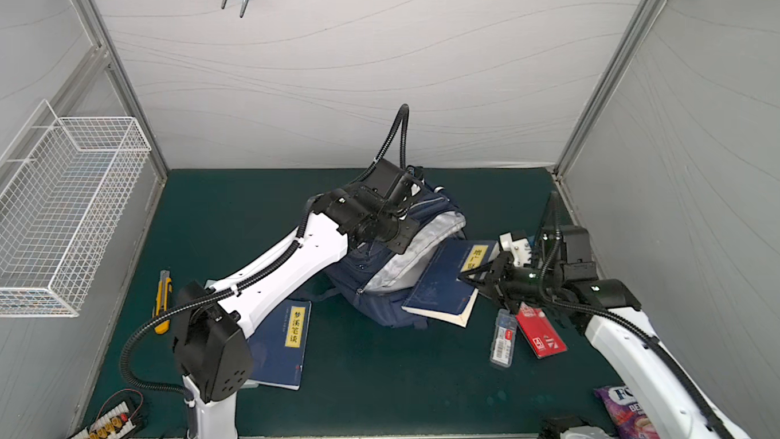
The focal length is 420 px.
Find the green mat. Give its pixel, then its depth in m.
(193, 208), 1.159 m
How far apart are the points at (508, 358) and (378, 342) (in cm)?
27.2
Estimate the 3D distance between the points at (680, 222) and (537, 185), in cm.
43.0
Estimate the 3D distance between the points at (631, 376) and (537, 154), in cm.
85.1
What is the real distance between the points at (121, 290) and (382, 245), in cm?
71.1
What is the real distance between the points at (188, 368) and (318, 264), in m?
0.196
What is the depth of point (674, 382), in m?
0.467
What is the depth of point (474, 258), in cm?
80.4
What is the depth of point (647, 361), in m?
0.486
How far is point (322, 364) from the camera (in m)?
0.883
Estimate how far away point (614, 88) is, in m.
1.037
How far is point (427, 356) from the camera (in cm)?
90.7
